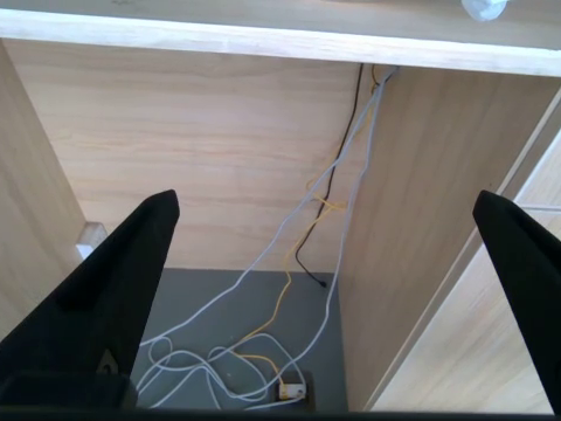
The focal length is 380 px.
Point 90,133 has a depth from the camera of 93 cm.
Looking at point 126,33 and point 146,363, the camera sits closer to point 126,33.
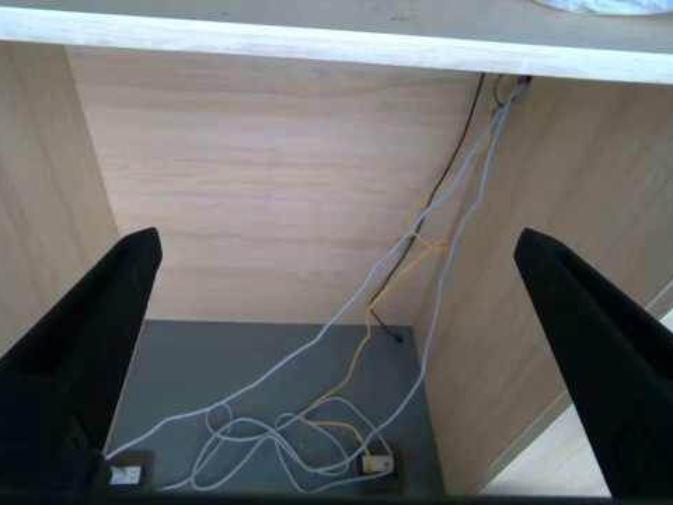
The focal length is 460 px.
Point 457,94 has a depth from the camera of 85 cm.
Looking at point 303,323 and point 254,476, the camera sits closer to point 254,476.
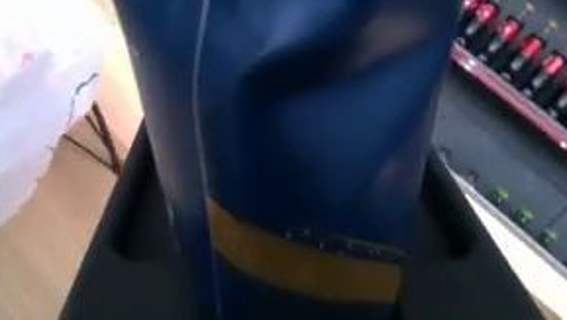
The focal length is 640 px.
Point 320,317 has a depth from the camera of 7 cm.
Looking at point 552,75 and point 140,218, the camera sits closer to point 140,218.
